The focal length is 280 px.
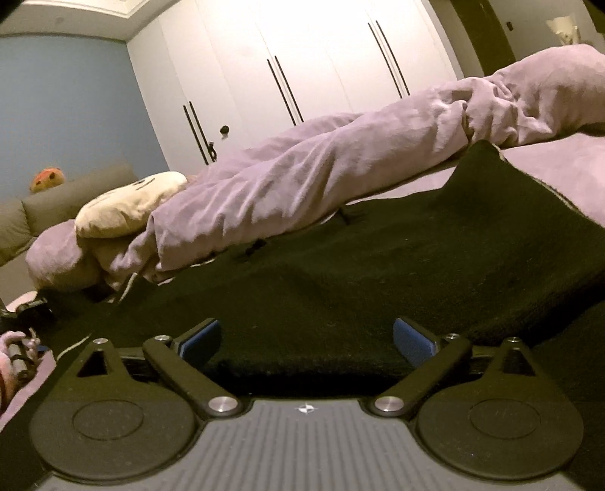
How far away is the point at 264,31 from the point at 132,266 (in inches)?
78.32

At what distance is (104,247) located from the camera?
51.6cm

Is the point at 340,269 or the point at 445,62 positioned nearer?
the point at 340,269

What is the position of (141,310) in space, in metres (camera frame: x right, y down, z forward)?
(-0.222, 0.069, 0.324)

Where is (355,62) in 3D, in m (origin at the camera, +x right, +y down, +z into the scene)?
(0.322, -1.341, 1.573)

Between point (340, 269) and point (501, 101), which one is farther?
point (501, 101)

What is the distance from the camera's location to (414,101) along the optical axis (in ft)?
1.396

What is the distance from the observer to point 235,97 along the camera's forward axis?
1.837 m

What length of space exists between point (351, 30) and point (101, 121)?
1933 millimetres

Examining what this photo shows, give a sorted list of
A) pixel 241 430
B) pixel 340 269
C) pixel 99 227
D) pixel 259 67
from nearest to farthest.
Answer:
1. pixel 241 430
2. pixel 340 269
3. pixel 99 227
4. pixel 259 67

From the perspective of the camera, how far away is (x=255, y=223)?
45.2cm

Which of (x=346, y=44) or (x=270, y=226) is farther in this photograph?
(x=346, y=44)

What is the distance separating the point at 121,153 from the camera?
1682mm

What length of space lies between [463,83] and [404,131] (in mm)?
204

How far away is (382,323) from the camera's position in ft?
0.484

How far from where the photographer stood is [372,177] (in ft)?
1.405

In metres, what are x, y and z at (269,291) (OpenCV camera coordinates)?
(-0.034, 0.029, 0.244)

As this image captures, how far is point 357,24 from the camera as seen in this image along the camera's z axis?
1.420 metres

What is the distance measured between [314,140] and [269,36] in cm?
180.7

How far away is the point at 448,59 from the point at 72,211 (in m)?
2.471

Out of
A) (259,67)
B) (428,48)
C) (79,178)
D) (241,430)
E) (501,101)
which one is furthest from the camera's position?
(259,67)

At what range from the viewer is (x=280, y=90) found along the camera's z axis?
1.764 m

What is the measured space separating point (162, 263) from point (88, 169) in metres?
1.595
